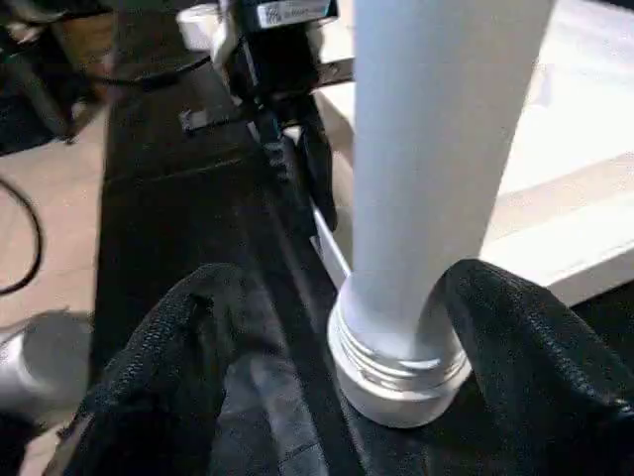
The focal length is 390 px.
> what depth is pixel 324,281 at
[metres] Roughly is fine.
0.22 m
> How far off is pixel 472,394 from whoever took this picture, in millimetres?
168 mm
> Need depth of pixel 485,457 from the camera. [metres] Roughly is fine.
0.15 m
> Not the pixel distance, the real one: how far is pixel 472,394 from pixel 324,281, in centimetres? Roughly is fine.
9 cm
